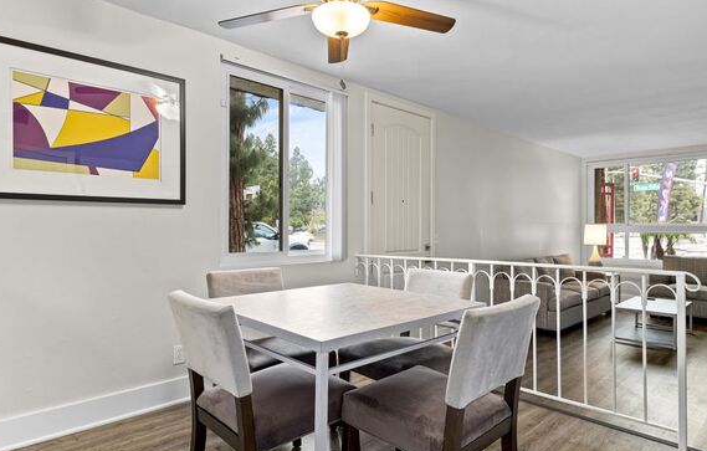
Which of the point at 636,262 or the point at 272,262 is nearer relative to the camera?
the point at 272,262

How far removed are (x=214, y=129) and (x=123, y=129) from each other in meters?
0.55

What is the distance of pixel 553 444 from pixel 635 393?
1.13 m

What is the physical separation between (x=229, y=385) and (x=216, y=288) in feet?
3.45

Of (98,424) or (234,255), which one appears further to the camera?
(234,255)

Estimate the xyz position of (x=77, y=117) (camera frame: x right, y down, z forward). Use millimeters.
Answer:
(-1428, -559, 2348)

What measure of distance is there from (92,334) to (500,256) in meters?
4.38

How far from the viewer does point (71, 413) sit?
2.32 meters

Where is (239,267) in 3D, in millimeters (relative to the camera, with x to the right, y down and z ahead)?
(-773, 289, 3007)

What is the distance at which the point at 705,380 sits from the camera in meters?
3.08

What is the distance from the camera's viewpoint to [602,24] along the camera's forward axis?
2545 millimetres

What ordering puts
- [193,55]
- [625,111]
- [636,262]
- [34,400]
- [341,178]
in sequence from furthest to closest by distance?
[636,262] → [625,111] → [341,178] → [193,55] → [34,400]

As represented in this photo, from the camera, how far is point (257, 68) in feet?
10.1

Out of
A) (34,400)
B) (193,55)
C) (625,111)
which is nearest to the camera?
(34,400)

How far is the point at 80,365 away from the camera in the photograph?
236 centimetres

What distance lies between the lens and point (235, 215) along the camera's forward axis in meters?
3.08

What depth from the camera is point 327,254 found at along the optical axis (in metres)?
3.57

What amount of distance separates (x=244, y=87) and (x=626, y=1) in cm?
236

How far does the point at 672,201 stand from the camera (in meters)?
6.26

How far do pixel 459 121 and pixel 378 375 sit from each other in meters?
3.43

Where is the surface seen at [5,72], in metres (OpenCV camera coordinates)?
(-1.64, -0.72, 2.15)

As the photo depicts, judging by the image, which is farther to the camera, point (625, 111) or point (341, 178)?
point (625, 111)

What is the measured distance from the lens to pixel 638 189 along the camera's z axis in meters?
6.60
